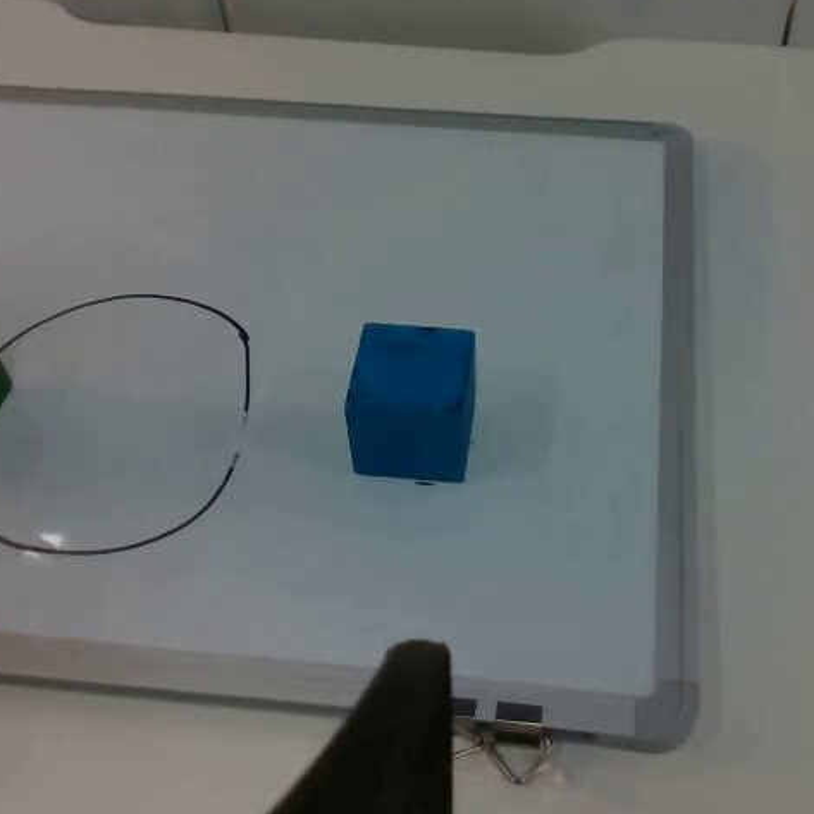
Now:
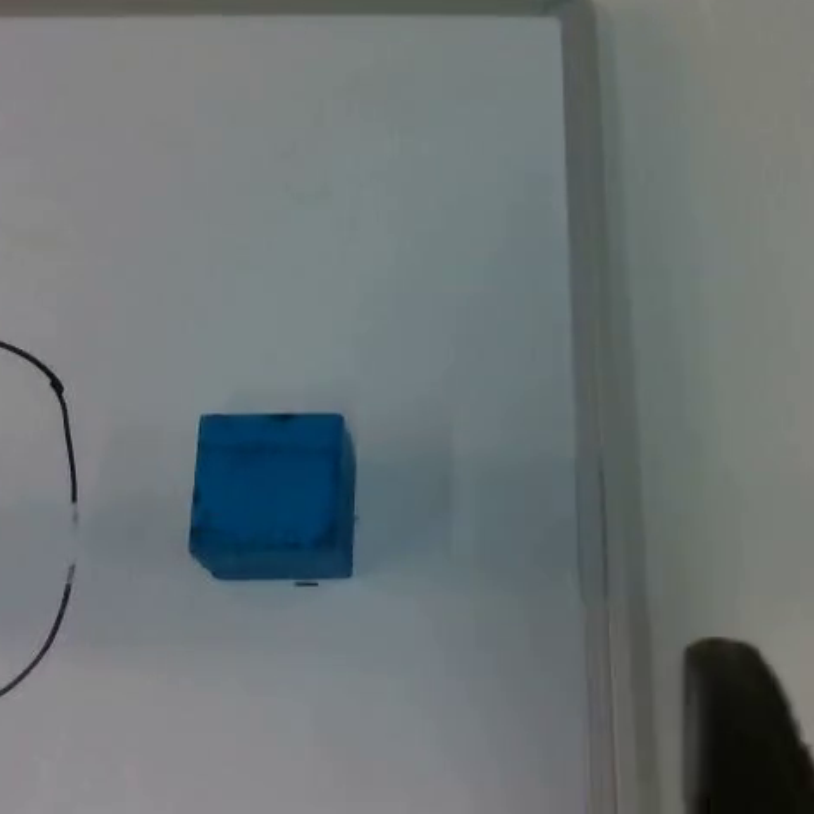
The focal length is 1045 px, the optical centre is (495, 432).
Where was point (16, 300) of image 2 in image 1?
[221, 280]
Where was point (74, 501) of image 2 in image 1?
[246, 410]
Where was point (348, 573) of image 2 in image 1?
[461, 479]
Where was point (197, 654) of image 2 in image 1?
[327, 524]
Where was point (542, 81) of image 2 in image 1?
[648, 178]
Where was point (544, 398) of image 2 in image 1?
[635, 377]
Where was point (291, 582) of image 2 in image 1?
[415, 481]
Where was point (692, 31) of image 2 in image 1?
[769, 161]
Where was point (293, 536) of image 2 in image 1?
[429, 402]
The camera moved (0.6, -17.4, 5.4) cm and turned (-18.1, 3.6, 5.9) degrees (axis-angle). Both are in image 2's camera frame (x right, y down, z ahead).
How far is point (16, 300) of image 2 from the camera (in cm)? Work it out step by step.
Same point in image 1: (221, 280)
Lens distortion: small
Without the rotation = (221, 280) rotated by (18.1, -3.6, -5.9) degrees = (83, -55)
Disparity in y = -55 - 300 = -355 px
Pixels from centre = -55 - 432 = -487 px
Depth = (focal length × move down - pixels from centre × move ahead) / disparity = (1045 × (-17.4) - (-487) × 5.4) / (-355) = (-18183 - (-2629.8)) / (-355) = -15553.2 / (-355) = 43.8 cm
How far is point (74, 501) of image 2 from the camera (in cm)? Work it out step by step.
Same point in image 1: (246, 410)
Lens distortion: small
Without the rotation = (246, 410) rotated by (18.1, -3.6, -5.9) degrees = (140, 95)
Disparity in y = 95 - 501 = -406 px
Pixels from centre = 95 - 432 = -337 px
Depth = (focal length × move down - pixels from centre × move ahead) / disparity = (1045 × (-17.4) - (-337) × 5.4) / (-406) = (-18183 - (-1819.8)) / (-406) = -16363.2 / (-406) = 40.3 cm
